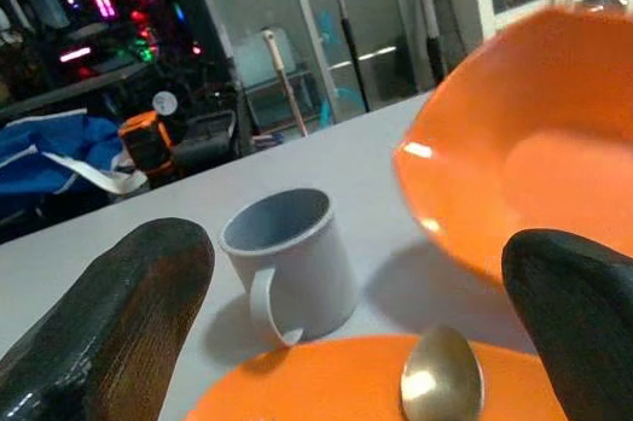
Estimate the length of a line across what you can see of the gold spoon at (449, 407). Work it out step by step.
Actual span ≈ 3.9 cm
Opposite edges: (402, 407), (481, 407)
Span in the image = 481 − 402 = 79 px
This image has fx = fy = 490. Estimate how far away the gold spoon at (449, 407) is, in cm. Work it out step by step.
Distance = focal length × actual span / span in the image = 490 × 3.9 / 79 = 24.2 cm
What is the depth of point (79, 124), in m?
0.823
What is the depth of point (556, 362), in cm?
8.5
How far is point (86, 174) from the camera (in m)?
0.773
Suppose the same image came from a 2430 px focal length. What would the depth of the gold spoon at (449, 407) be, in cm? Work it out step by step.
Distance = focal length × actual span / span in the image = 2430 × 3.9 / 79 = 120.0 cm
